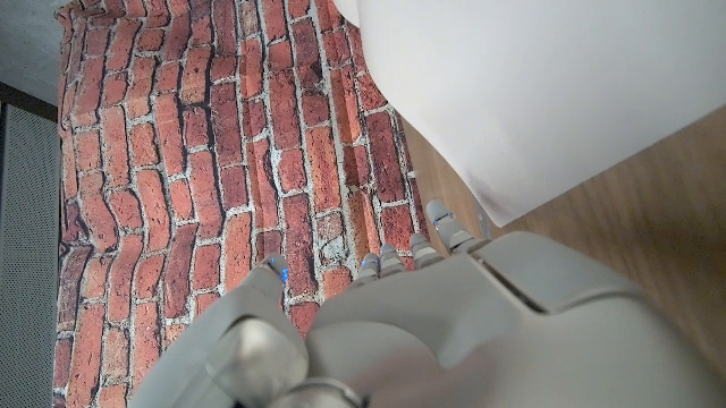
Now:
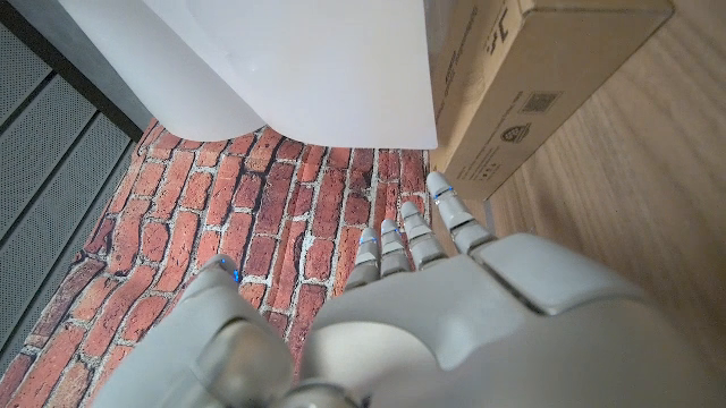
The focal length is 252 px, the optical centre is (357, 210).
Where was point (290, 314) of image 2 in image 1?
[282, 228]
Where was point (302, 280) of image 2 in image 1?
[282, 195]
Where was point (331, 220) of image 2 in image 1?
[292, 127]
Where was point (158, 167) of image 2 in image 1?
[91, 134]
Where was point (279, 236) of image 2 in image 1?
[245, 161]
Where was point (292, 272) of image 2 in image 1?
[270, 191]
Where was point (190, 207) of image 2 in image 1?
[144, 165]
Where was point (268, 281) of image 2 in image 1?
[250, 208]
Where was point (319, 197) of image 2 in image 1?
[272, 108]
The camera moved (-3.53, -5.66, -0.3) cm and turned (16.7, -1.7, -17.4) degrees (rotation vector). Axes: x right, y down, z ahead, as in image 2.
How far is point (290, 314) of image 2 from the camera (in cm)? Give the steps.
Match in image 1: (282, 228)
Lens distortion: small, but non-square pixels can throw off triangulation
Depth by eye ≈ 51.4 cm
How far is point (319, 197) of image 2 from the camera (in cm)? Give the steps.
Match in image 1: (272, 108)
Lens distortion: small, but non-square pixels can throw off triangulation
Depth by eye ≈ 62.8 cm
